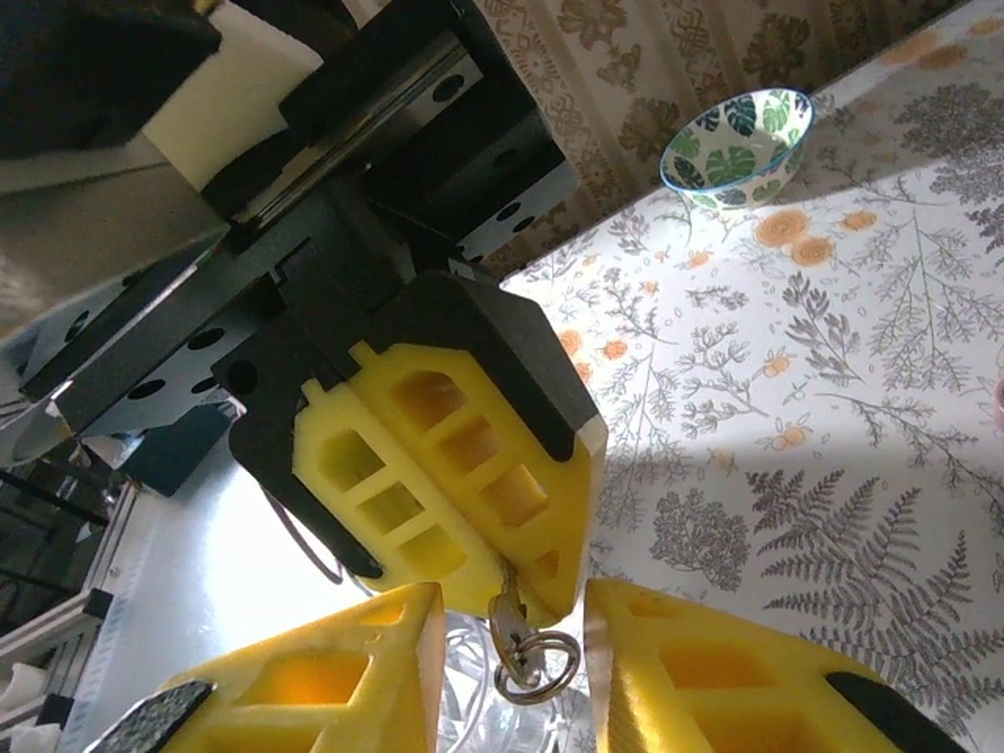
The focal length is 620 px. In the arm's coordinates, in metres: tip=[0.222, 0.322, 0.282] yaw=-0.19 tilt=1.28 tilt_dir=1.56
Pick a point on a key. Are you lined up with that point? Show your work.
Key: pixel (505, 606)
Spot straight below the gripper: (514, 609)
Error right in the picture ≈ -0.006 m
Error up in the picture ≈ 0.006 m
Picture right, in the arm's axes = (cos(yaw), sin(yaw)) = (cos(-0.19), sin(-0.19)) = (0.982, -0.189)
Picture up, in the arm's axes = (-sin(yaw), cos(yaw)) = (0.189, 0.982)
Move = error right · picture right + error up · picture up = -0.006 · (0.982, -0.189) + 0.006 · (0.189, 0.982) = (-0.005, 0.007) m
Goal = tip + move = (0.222, 0.322) + (-0.005, 0.007) = (0.217, 0.329) m
Distance to move = √((-0.005)² + 0.007²) = 0.009 m
Lined up (within 0.02 m)? 0.009 < 0.02, so yes
